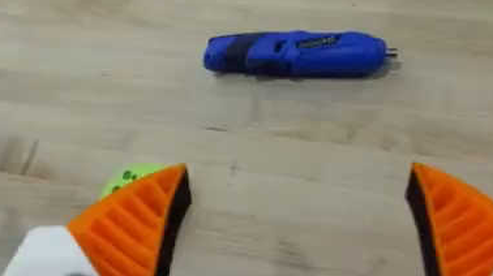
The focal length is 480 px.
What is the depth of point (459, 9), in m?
0.561
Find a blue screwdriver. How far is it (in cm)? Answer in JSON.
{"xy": [271, 52], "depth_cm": 50.9}
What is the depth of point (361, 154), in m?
0.525
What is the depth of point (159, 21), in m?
0.627
